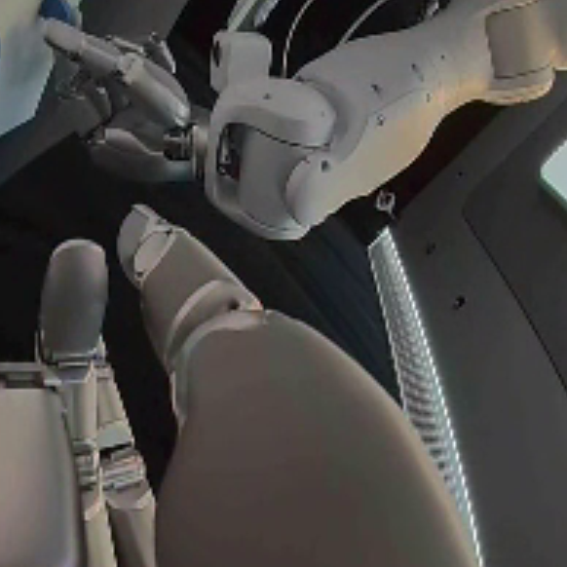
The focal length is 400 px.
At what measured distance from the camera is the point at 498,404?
1.699 metres

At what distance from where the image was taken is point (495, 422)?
1657mm

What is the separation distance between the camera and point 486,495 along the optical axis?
4.874ft

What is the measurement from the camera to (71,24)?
262mm

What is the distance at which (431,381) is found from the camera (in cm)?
207.0

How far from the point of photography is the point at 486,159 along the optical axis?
9.139 feet

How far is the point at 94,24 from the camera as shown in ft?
1.261

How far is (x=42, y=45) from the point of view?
0.933 feet

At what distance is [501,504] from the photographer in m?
1.419
